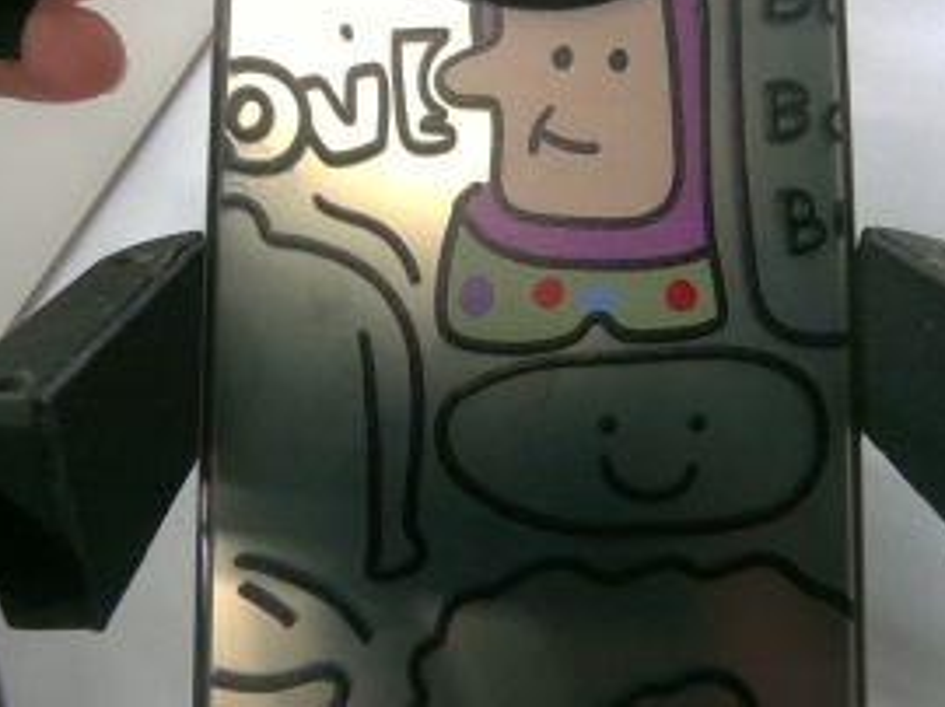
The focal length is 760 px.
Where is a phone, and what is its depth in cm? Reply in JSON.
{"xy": [530, 453], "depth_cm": 8.5}
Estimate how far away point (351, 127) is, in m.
0.090
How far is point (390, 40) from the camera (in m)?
0.090
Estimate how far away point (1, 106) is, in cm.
27.4
